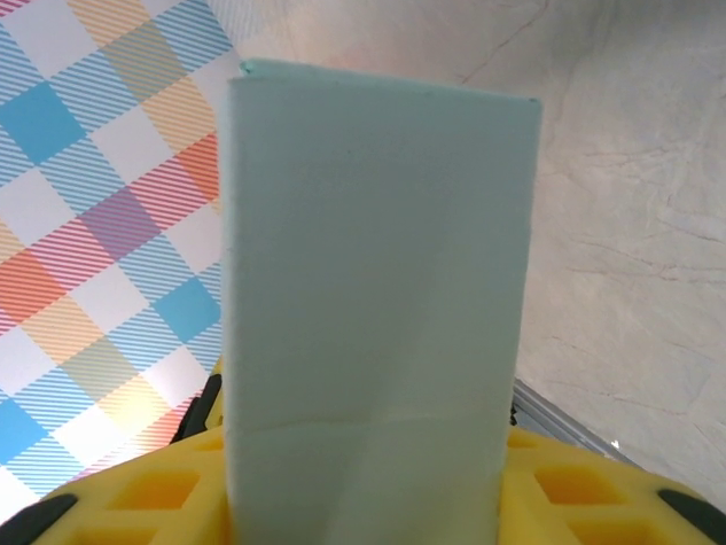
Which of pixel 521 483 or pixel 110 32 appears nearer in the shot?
pixel 521 483

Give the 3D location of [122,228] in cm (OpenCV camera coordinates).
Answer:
(-37.6, -6.8, 69.4)

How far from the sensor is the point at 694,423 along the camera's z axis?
199 millimetres

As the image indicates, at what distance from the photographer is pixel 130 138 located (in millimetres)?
673

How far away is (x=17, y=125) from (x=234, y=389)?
0.773m

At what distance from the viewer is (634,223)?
0.157m

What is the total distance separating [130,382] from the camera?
744 millimetres

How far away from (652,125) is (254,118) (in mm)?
122

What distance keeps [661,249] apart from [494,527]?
0.125m

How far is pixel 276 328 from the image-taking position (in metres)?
0.059

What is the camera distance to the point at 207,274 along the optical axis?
0.746 meters

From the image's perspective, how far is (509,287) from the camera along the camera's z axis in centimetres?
6.4

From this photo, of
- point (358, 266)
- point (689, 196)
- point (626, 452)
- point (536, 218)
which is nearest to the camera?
point (358, 266)

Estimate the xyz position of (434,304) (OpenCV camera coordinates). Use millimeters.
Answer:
(10, 4, 62)

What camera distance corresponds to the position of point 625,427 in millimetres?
262

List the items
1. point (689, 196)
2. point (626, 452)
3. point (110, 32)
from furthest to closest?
point (110, 32)
point (626, 452)
point (689, 196)

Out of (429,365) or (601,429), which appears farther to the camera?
(601,429)

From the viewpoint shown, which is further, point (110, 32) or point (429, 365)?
point (110, 32)

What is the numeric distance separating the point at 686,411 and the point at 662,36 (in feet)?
0.534

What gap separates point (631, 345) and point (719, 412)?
0.129 ft

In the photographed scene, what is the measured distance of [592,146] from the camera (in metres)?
0.153

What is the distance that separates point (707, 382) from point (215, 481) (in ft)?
0.620

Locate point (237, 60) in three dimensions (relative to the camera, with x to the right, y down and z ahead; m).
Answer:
(-0.195, -0.331, 0.697)
